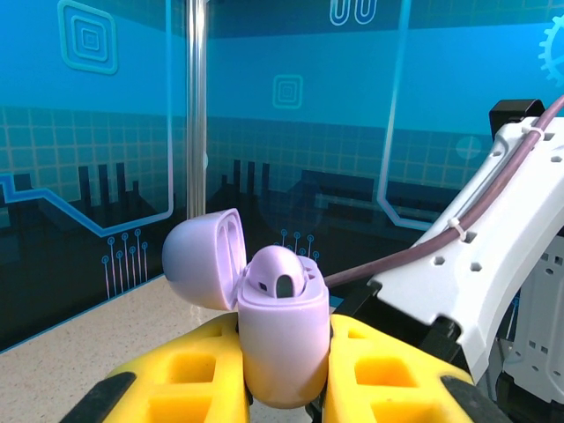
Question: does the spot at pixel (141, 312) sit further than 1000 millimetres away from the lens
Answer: Nope

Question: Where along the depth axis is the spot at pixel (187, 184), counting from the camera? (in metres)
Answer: Its depth is about 0.953 metres.

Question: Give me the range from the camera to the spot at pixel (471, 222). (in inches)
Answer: Close to 7.7 inches.

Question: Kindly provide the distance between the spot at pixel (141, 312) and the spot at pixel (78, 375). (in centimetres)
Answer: About 19.0 centimetres, straight-line.

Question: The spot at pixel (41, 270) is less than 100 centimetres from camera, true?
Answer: Yep

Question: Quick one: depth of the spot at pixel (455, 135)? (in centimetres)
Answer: Close to 66.7 centimetres.

